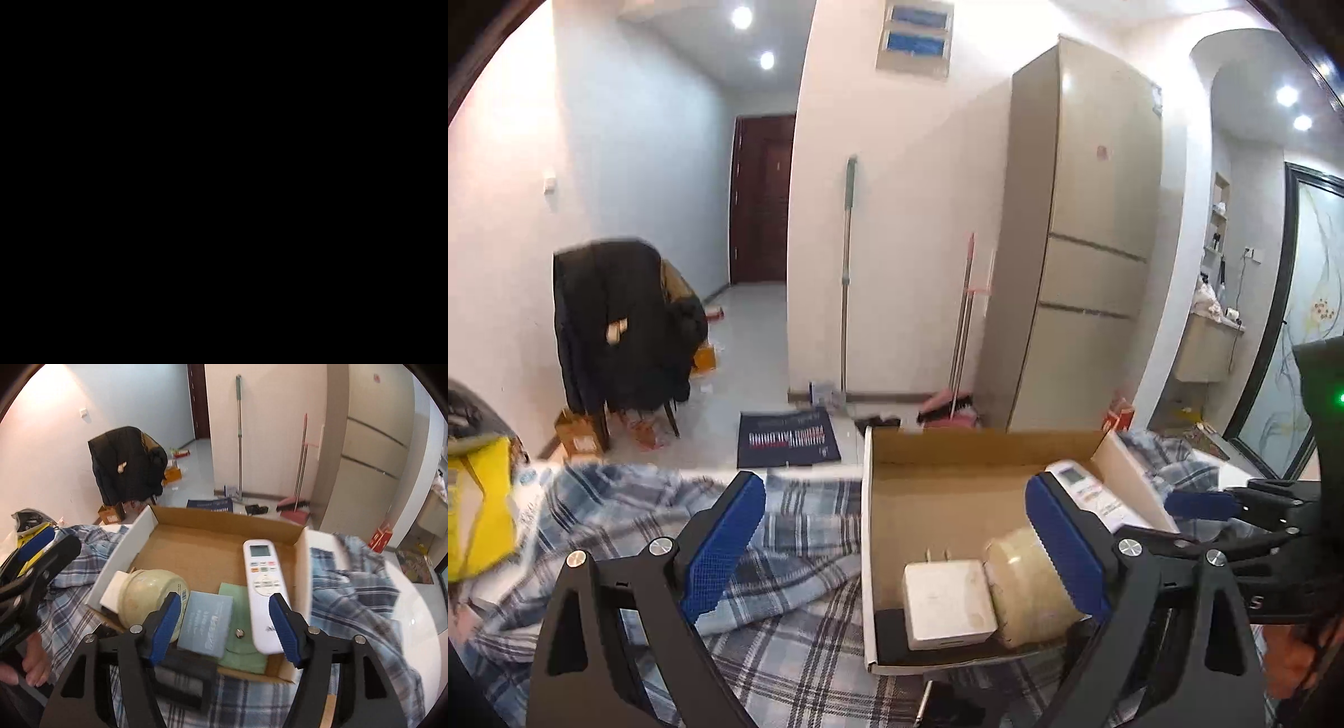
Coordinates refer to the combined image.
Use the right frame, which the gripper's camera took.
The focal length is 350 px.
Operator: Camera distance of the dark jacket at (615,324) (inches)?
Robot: Approximately 35.4in.
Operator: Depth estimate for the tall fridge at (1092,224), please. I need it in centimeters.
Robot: I'd say 97.6cm.
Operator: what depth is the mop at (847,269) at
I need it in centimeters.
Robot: 142.4cm from the camera.
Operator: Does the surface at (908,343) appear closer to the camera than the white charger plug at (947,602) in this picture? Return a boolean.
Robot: false
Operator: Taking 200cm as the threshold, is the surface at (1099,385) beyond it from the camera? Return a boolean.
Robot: false
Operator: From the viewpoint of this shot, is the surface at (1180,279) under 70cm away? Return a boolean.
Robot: false
